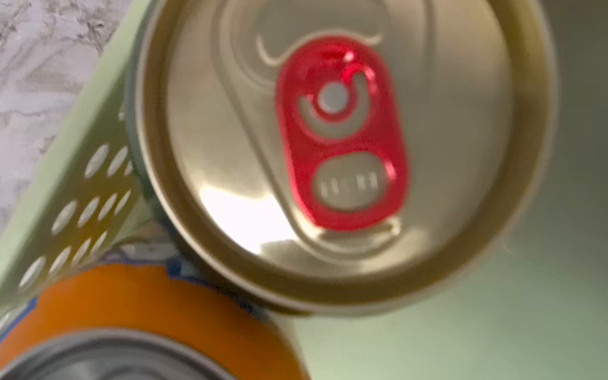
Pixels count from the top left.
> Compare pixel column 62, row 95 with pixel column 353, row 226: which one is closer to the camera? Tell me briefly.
I'd say pixel column 353, row 226.
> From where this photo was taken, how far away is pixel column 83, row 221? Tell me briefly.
Estimated at 0.127 m.
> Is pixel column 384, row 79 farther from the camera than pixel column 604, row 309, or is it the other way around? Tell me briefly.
I think pixel column 604, row 309.
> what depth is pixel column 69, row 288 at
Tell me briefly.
It's about 0.083 m away.
